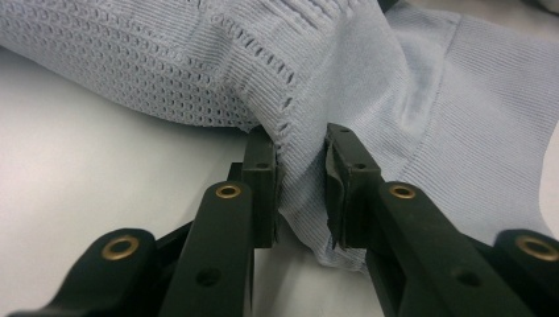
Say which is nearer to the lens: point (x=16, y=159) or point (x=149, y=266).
Point (x=149, y=266).
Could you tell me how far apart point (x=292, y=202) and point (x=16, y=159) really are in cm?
10.4 cm or so.
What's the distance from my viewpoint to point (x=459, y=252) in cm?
It's about 5.5 cm away.
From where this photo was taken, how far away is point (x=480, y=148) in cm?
That's 13.3 cm.
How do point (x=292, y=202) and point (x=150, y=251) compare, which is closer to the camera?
Point (x=150, y=251) is closest.
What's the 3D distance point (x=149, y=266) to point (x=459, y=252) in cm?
They're about 6.1 cm apart.
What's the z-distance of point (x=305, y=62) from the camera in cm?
It's about 9.4 cm away.
